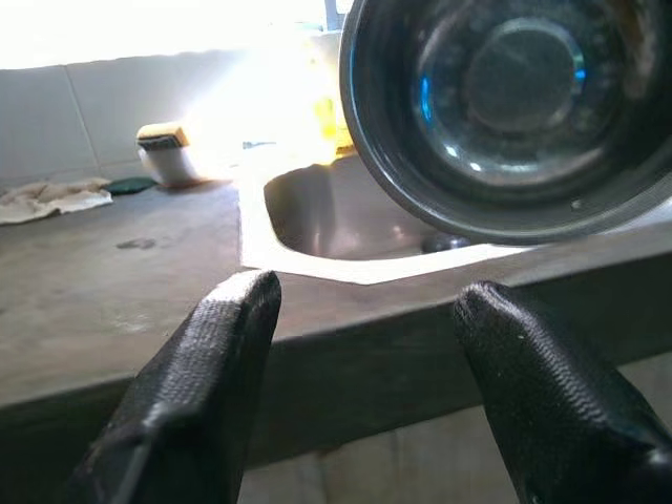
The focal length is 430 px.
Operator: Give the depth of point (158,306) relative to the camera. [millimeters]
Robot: about 264 mm
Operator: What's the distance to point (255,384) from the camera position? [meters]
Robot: about 0.081 m
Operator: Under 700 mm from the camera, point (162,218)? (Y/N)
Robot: Y
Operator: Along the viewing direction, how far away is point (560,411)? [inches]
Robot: about 2.4 in
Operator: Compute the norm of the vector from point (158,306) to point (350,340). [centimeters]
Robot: about 12.4 cm
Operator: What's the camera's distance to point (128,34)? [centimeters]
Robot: about 71.9 cm
